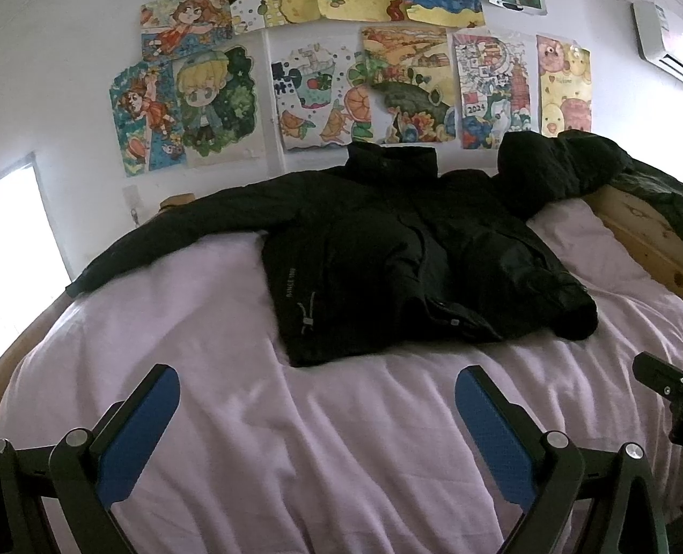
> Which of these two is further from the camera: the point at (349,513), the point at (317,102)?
The point at (317,102) is more distant.
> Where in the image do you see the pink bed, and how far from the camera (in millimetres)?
(313,446), 159 millimetres
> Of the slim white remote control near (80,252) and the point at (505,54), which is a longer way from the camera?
I can't tell, because I don't see any slim white remote control.
